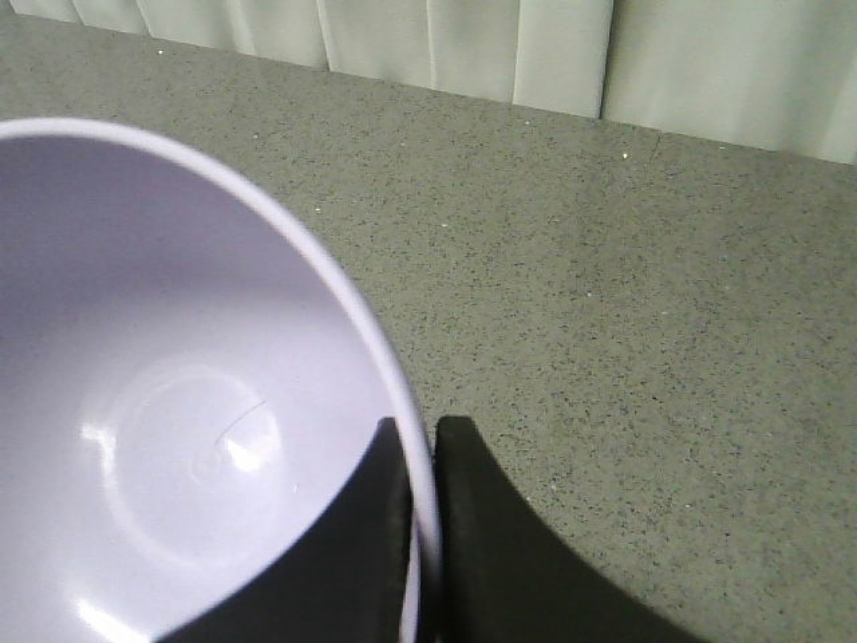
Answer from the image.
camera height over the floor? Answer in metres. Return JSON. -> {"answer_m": 0.414}
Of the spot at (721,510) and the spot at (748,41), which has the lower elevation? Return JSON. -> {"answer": "spot at (721,510)"}
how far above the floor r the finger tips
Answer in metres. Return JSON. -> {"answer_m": 0.303}
